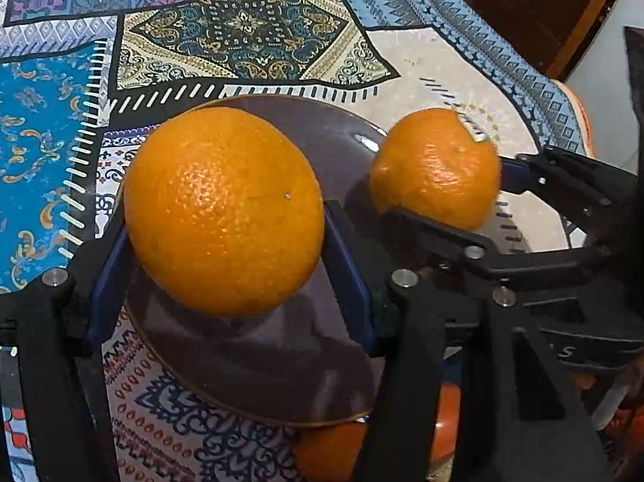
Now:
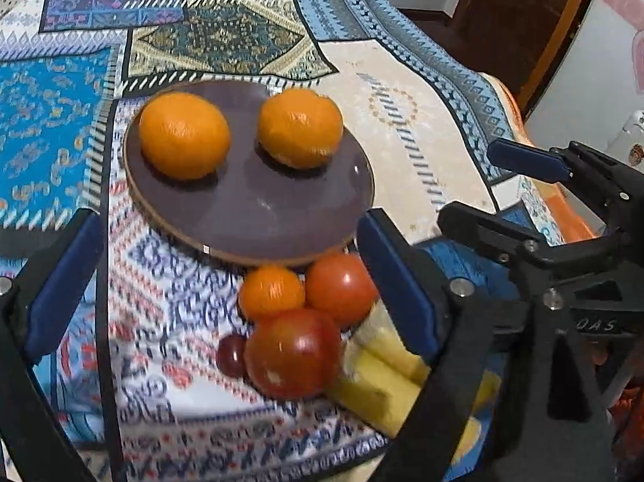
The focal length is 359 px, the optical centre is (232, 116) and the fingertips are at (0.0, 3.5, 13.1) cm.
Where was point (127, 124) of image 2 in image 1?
[118, 183]
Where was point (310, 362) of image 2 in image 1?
out of view
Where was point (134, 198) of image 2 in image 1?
[133, 323]
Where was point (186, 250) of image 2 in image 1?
[217, 405]
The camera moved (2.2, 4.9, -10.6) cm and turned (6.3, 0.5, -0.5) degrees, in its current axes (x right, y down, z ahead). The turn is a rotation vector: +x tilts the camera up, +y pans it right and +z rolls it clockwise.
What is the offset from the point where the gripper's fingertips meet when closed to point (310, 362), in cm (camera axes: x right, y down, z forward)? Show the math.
Match in image 1: out of view, so can't triangulate
Depth ≈ 12.9 cm
Right of the camera ≈ 3.5 cm
Down from the camera ≈ 11.0 cm
Offset = (right, down, depth) - fingertips = (3.5, 11.0, 12.9) - (0.0, 3.5, 13.1) = (3.5, 7.5, -0.2) cm
Between the fingers? no
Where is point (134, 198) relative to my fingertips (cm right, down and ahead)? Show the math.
Match in image 1: (133, 323)
Lens distortion: too large to triangulate
Depth ≈ 24.0 cm
Right of the camera ≈ -6.8 cm
Down from the camera ≈ 5.8 cm
Offset = (right, down, depth) - fingertips = (-6.8, 5.8, 24.0) - (0.0, 3.5, 13.1) = (-6.8, 2.3, 10.9) cm
Between the fingers? no
